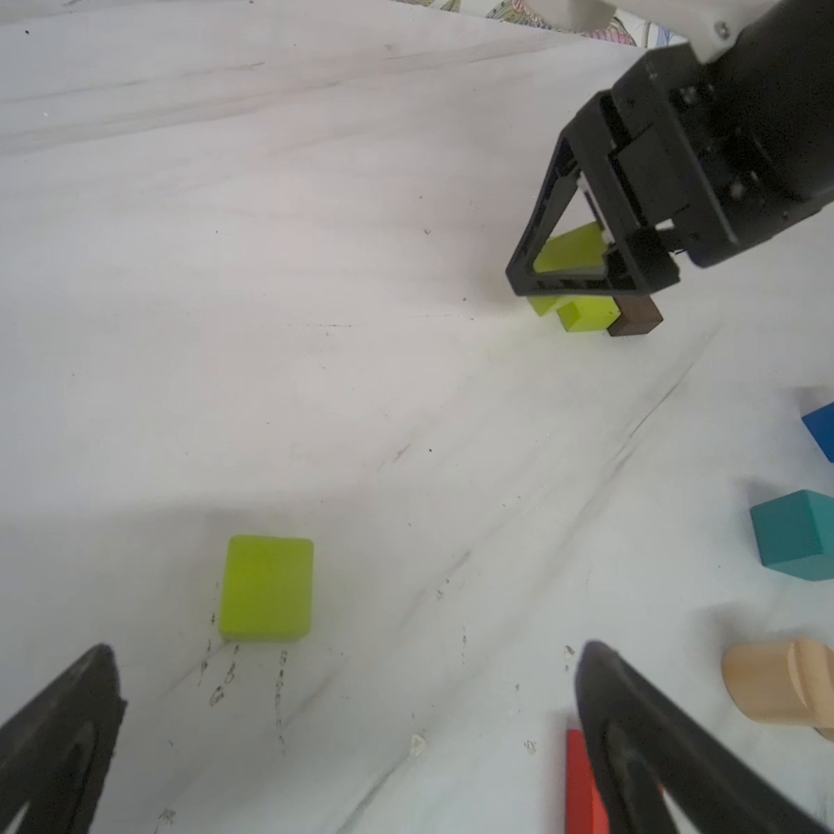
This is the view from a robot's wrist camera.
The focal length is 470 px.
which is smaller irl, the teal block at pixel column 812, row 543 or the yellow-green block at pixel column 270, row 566 yellow-green block
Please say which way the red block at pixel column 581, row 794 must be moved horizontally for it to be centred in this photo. left
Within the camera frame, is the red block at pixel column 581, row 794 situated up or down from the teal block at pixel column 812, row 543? down
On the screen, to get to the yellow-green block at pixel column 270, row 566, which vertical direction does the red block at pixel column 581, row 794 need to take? up
